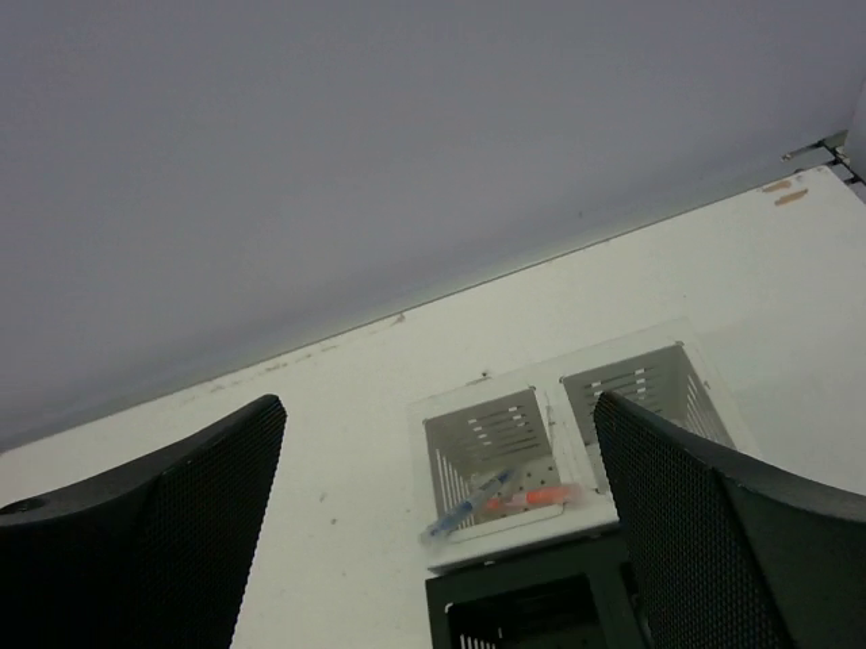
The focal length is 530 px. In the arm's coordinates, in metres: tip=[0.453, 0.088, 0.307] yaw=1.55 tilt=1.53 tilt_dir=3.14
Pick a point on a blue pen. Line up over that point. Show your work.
Blue pen: at (474, 503)
Spot straight below the gripper: (550, 552)
Error right in the picture: about -0.044 m
Error up in the picture: about 0.033 m
Picture right, in the arm's axes = (cos(yaw), sin(yaw)) = (cos(1.55), sin(1.55)) = (0.021, 1.000)
Picture up, in the arm's axes = (-sin(yaw), cos(yaw)) = (-1.000, 0.021)
Move = error right * picture right + error up * picture up = -0.044 * (0.021, 1.000) + 0.033 * (-1.000, 0.021) = (-0.034, -0.043) m
Target = tip + move = (0.453, 0.088) + (-0.034, -0.043) = (0.419, 0.045) m
Length of the move = sqrt((-0.034)^2 + (-0.043)^2) = 0.055 m
Lined up already (within 0.02 m)? 0.055 >= 0.02, so no
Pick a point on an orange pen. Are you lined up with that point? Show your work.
Orange pen: at (535, 500)
Spot straight below the gripper: (550, 552)
Error right in the picture: about -0.007 m
Error up in the picture: about 0.029 m
Picture right, in the arm's axes = (cos(yaw), sin(yaw)) = (cos(1.55), sin(1.55)) = (0.021, 1.000)
Picture up, in the arm's axes = (-sin(yaw), cos(yaw)) = (-1.000, 0.021)
Move = error right * picture right + error up * picture up = -0.007 * (0.021, 1.000) + 0.029 * (-1.000, 0.021) = (-0.029, -0.006) m
Target = tip + move = (0.453, 0.088) + (-0.029, -0.006) = (0.424, 0.082) m
Length of the move = sqrt((-0.029)^2 + (-0.006)^2) = 0.030 m
Lined up (within 0.02 m)? 0.030 >= 0.02, so no
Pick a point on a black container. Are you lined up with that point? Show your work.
Black container: at (535, 609)
Spot straight below the gripper: (550, 552)
Error right in the picture: about -0.020 m
Error up in the picture: about -0.019 m
Picture right, in the arm's axes = (cos(yaw), sin(yaw)) = (cos(1.55), sin(1.55)) = (0.021, 1.000)
Picture up, in the arm's axes = (-sin(yaw), cos(yaw)) = (-1.000, 0.021)
Move = error right * picture right + error up * picture up = -0.020 * (0.021, 1.000) + (-0.019) * (-1.000, 0.021) = (0.019, -0.020) m
Target = tip + move = (0.453, 0.088) + (0.019, -0.020) = (0.472, 0.068) m
Length of the move = sqrt(0.019^2 + (-0.020)^2) = 0.028 m
Lined up (within 0.02 m)? 0.028 >= 0.02, so no
